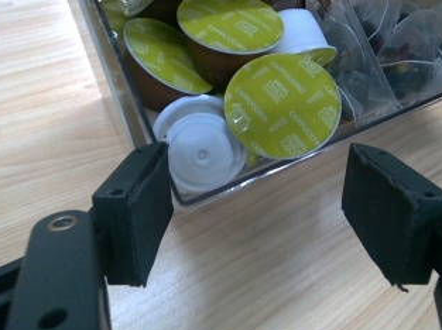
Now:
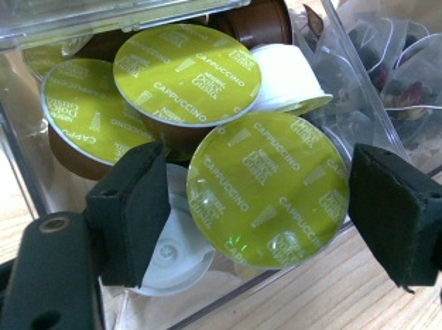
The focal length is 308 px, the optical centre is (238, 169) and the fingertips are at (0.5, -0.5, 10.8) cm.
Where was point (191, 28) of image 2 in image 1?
out of view
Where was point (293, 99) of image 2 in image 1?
[305, 48]
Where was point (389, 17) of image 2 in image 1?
out of view
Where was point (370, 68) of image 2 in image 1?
[370, 36]
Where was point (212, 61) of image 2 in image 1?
[247, 14]
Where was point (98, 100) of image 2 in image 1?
[160, 45]
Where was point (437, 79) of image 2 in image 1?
[422, 43]
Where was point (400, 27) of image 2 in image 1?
[394, 2]
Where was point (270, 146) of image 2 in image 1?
[283, 77]
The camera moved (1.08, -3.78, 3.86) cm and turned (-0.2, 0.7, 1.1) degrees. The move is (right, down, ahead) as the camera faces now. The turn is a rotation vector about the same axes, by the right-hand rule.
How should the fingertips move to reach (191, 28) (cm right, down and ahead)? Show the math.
Same point in image 1: out of view, so can't triangulate
Depth by eye ~ 12.0 cm
Right of the camera = (x - centre x) * depth / focal length = (191 - 238) * 12.0 / 308 = -1.8 cm
Down from the camera = (y - centre y) * depth / focal length = (28 - 169) * 12.0 / 308 = -5.5 cm
From the fingertips = (right, down, depth) - fingertips = (-1.8, -5.5, 12.0) - (0.5, -0.5, 10.8) = (-2.3, -5.0, 1.2) cm
Between the fingers? no
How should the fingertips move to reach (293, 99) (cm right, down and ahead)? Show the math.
Same point in image 1: (305, 48)
Lens distortion: small
With the camera's turn undone = (305, 48) rotated by (0.2, -0.7, -1.1) degrees = (299, 46)
Disparity in y = 46 - 99 = -53 px
Pixels from centre = 46 - 169 = -123 px
Depth = (focal length * move down - pixels from centre * move ahead) / disparity = (308 * (-3.78) - (-123) * 3.86) / (-53) = (-1164.24 - (-474.78)) / (-53) = -689.46 / (-53) = 13.0 cm
Right of the camera = (x - centre x) * depth / focal length = (293 - 238) * 13.0 / 308 = 2.3 cm
Down from the camera = (y - centre y) * depth / focal length = (99 - 169) * 13.0 / 308 = -3.0 cm
From the fingertips = (right, down, depth) - fingertips = (2.3, -3.0, 13.0) - (0.5, -0.5, 10.8) = (1.8, -2.5, 2.2) cm
Between the fingers? no
